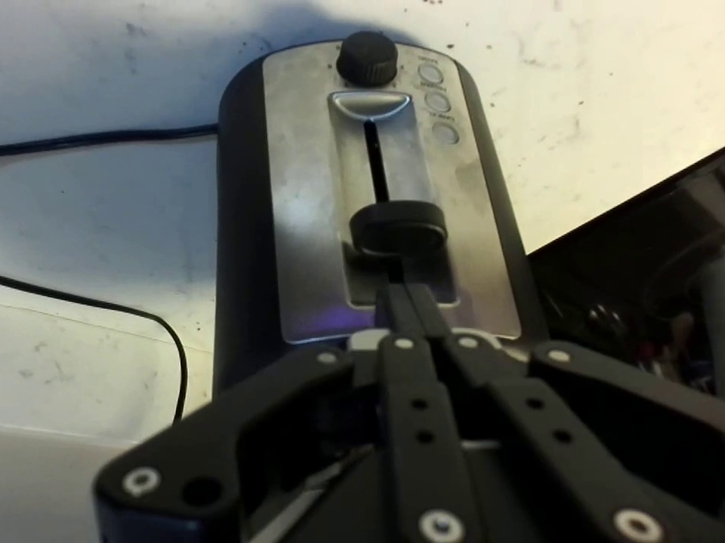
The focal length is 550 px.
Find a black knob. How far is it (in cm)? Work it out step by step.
Position in the image: (369, 51)
Edges: (338, 56), (396, 61)
Size in the image = sqrt((396 - 338)^2 + (61 - 56)^2) = 58 px
Physical size ≈ 2.7 cm
Distance from the camera = focal length * physical size / size in the image = 550 * 2.7 / 58 = 25.6 cm
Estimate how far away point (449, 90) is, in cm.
27.0
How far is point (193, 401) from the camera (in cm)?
58.4
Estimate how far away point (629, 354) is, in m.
1.041
